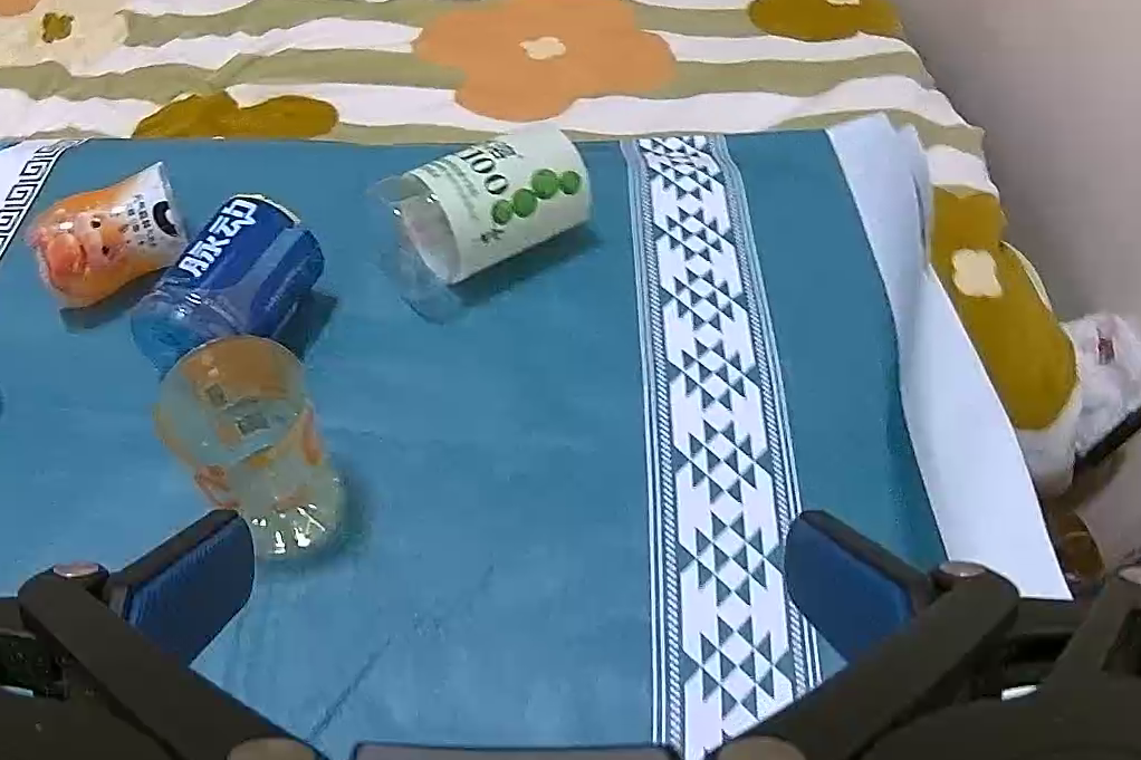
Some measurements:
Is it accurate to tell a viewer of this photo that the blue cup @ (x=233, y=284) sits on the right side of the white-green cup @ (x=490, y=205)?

no

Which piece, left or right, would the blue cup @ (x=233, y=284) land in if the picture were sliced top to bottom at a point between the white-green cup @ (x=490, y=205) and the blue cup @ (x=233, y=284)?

left

